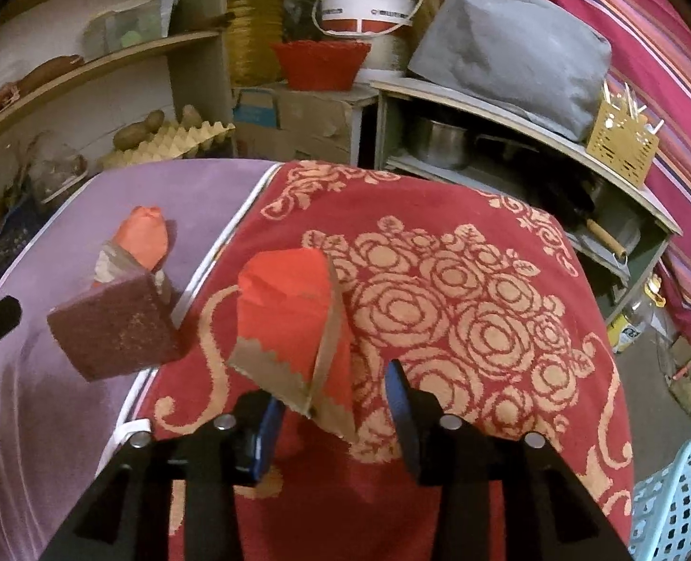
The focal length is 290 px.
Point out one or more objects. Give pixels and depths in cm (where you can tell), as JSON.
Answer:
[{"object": "red patterned cloth", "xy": [477, 312], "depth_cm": 18.7}, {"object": "light blue laundry basket", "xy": [677, 506]}]

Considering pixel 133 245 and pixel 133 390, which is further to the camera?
pixel 133 245

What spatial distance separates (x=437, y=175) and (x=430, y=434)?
26.64 inches

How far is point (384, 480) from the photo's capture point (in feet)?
0.376

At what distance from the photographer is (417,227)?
0.818 ft

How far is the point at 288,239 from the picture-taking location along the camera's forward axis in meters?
0.226

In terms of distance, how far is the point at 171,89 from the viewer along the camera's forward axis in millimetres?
620

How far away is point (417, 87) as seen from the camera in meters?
0.516

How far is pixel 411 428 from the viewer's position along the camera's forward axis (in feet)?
0.262

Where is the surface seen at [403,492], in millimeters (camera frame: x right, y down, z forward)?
(28, 100, 110)

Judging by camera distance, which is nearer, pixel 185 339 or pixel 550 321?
pixel 185 339

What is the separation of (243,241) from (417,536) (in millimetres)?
230

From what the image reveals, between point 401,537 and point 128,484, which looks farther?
point 401,537

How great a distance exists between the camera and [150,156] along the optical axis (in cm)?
49.6

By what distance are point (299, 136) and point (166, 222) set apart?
427 mm

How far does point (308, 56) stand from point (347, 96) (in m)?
0.136

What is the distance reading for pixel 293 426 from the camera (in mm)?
132

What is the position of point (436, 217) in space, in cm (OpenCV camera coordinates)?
(8.5, -5.9, 26.1)
